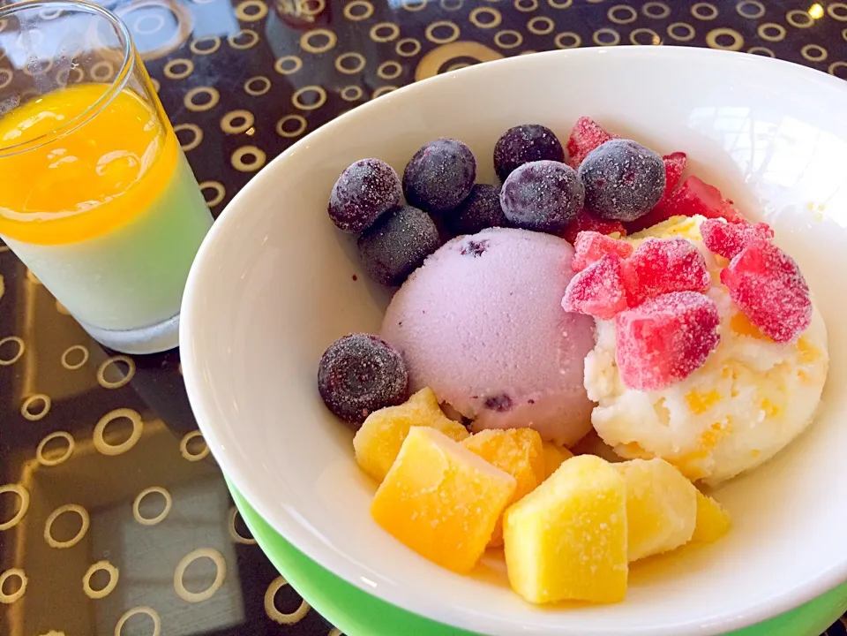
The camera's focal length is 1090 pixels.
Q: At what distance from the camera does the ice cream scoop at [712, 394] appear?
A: 21.7 cm
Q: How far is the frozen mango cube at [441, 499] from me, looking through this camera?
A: 19.8 cm
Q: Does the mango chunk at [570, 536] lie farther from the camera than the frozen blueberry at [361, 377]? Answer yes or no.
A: No
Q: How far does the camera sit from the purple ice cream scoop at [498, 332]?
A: 23.6 cm
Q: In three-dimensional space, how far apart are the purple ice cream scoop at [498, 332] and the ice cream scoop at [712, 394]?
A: 4.7 cm
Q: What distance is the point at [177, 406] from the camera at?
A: 27.1 cm
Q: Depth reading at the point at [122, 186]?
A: 25.7 cm
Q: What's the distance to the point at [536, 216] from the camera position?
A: 24.5 cm
